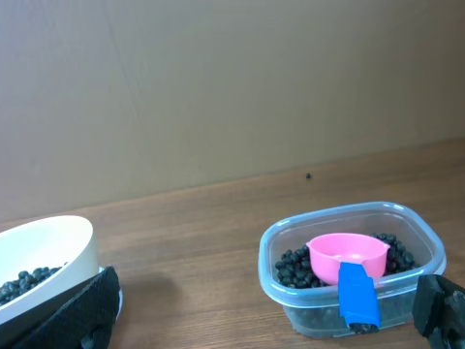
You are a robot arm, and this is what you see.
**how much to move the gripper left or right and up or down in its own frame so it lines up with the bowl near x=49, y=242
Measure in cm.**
The in-plane displacement from the gripper axis to the bowl near x=49, y=242 amounts to 27.6 cm to the left and 16.6 cm down.

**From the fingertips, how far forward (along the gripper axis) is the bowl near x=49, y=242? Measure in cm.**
Something like 24.0 cm.

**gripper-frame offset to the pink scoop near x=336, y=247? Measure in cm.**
Move the gripper 6.4 cm to the right, 13.0 cm down and 18.8 cm forward.

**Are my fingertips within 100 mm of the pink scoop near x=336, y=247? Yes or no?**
no

